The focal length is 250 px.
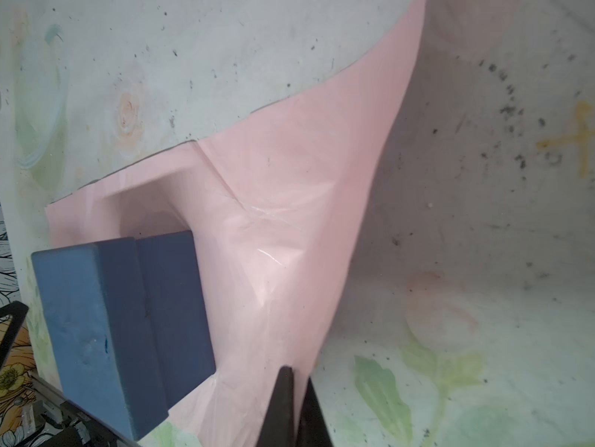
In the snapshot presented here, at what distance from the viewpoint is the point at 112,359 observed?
0.526 feet

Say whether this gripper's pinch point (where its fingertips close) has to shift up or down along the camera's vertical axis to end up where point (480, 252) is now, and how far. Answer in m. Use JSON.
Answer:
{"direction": "up", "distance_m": 0.042}

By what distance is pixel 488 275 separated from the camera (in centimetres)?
12.0

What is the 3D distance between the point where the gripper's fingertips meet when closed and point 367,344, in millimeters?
78

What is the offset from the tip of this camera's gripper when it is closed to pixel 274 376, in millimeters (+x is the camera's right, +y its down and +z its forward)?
(-16, 57, 98)

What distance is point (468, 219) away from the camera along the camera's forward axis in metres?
0.12

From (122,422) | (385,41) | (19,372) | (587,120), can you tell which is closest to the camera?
(587,120)

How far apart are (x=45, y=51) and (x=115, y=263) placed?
35.0cm

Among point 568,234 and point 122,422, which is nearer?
point 568,234

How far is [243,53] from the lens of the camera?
0.18 meters

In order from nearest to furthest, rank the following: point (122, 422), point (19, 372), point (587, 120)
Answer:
1. point (587, 120)
2. point (122, 422)
3. point (19, 372)

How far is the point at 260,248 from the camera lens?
0.605 ft

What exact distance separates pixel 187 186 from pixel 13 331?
0.924ft

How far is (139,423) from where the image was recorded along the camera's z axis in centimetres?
16.3

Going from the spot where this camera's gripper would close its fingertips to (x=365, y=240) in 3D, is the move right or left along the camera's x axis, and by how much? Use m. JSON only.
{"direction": "right", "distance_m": 0.042}

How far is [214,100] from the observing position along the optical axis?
194 mm

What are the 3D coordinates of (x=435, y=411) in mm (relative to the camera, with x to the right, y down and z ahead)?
(78, 99, 137)

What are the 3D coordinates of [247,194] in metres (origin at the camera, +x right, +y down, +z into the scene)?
(-0.038, -0.019, 0.186)

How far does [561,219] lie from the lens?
0.11 m

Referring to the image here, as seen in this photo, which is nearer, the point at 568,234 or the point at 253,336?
the point at 568,234

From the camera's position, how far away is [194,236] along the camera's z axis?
22.0 centimetres

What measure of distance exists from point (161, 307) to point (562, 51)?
0.838 ft

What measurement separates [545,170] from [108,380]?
0.903ft

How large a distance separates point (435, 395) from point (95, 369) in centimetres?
23.5

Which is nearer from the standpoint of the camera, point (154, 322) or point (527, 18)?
point (527, 18)

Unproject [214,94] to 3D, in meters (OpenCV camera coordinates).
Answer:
(-0.063, -0.091, 0.193)

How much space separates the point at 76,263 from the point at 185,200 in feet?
0.28
